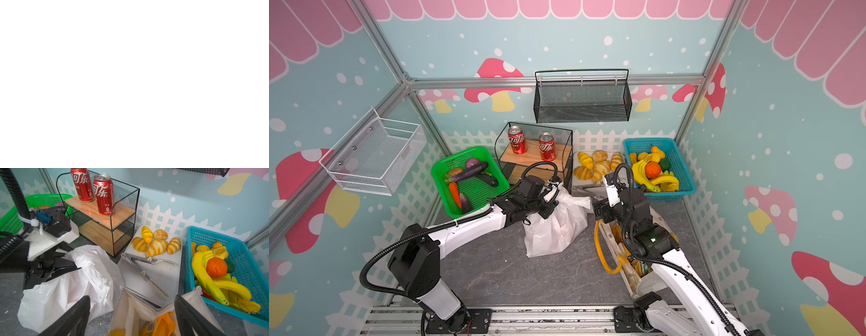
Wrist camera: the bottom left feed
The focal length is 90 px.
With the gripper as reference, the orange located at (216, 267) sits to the right.
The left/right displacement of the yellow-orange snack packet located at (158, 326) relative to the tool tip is 62 millimetres to the right.
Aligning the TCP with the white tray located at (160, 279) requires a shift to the right.
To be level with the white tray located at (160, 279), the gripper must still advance 242 millimetres.
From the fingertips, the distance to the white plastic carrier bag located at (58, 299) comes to 218 millimetres.
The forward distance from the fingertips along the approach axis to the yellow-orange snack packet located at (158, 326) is 54 millimetres.
